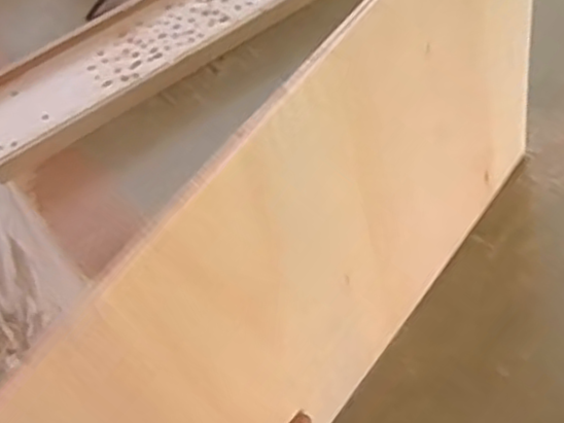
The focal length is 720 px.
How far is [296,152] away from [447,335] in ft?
1.10

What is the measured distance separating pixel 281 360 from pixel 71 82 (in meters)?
0.45

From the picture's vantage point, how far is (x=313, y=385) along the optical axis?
0.62 metres

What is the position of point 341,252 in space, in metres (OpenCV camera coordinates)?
(0.047, 0.034, 0.587)

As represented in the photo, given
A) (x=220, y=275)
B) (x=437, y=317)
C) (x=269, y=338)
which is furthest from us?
(x=437, y=317)

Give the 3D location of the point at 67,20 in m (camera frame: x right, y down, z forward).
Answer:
(-0.263, -0.232, 0.892)

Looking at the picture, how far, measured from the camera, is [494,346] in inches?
28.91

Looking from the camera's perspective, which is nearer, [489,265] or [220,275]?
[220,275]

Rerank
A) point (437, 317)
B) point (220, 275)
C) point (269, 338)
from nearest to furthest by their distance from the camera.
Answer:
point (220, 275) < point (269, 338) < point (437, 317)

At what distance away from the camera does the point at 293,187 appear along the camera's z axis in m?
0.49

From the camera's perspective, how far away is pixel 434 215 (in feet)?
2.30

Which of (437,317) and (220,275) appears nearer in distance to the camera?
(220,275)

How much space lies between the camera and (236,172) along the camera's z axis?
0.43m

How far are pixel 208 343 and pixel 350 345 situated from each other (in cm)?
22.1

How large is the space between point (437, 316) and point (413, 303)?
0.099 feet

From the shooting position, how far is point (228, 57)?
2.899 feet

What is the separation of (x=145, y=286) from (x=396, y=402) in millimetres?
374

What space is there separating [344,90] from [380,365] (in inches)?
12.44

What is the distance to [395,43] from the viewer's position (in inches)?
21.18

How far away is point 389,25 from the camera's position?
521 millimetres

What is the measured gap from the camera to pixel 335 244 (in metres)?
0.57

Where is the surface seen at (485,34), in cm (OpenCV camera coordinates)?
(17.6, -15.2, 65.8)
